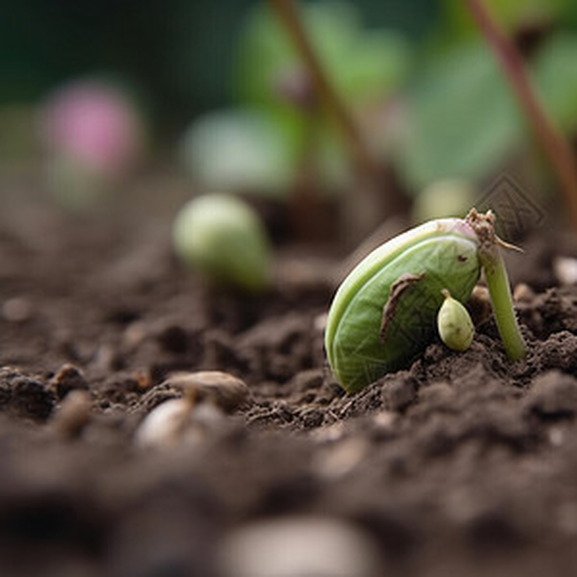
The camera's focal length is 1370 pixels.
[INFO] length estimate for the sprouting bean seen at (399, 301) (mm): 21
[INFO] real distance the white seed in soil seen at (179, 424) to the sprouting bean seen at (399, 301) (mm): 26
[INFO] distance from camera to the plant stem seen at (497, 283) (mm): 141
